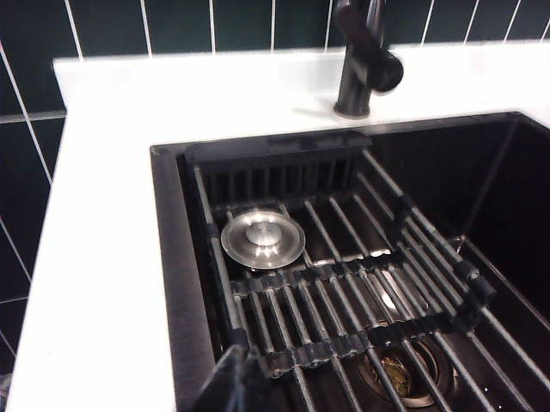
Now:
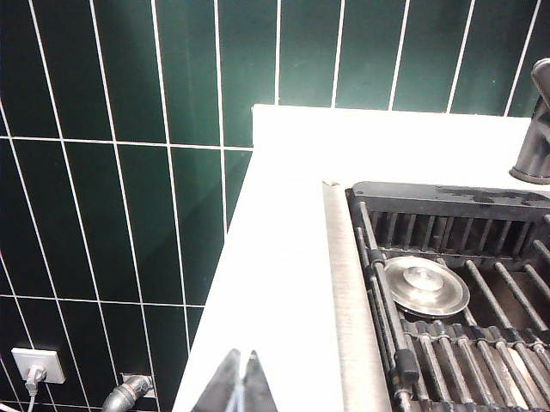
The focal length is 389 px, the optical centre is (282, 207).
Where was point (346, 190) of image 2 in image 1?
[177, 158]
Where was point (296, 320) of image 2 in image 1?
[126, 331]
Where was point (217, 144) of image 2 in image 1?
[21, 115]
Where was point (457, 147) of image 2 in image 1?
[287, 87]
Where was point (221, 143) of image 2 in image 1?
[24, 114]
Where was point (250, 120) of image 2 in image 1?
[54, 79]
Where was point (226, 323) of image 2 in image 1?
[46, 356]
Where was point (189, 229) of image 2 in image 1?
[14, 216]
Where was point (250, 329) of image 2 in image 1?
[75, 356]
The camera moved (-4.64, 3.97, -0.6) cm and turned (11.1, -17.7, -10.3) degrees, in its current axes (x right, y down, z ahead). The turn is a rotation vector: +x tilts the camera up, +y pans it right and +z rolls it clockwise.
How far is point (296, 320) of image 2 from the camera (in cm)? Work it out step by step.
Same point in image 1: (126, 331)
Lens distortion: small
Corrected for the turn = (126, 331) rotated by (-11.1, 17.7, 10.3) degrees = (221, 386)
Shift in x = 221 − 296 = -75 px
Pixels from centre = 221 − 282 = -61 px
Depth = (focal length × move right − pixels from centre × move ahead) / shift = (389 × (-4.64) − (-61) × (-0.6)) / (-75) = (-1804.96 − 36.6) / (-75) = -1841.56 / (-75) = 24.6 cm
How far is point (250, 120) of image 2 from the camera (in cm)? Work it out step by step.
Same point in image 1: (54, 79)
Lens distortion: small
Corrected for the turn = (54, 79) rotated by (-11.1, 17.7, 10.3) degrees = (216, 145)
Shift in x = 216 − 250 = -34 px
Pixels from centre = 216 − 282 = -66 px
Depth = (focal length × move right − pixels from centre × move ahead) / shift = (389 × (-4.64) − (-66) × (-0.6)) / (-34) = (-1804.96 − 39.6) / (-34) = -1844.56 / (-34) = 54.3 cm
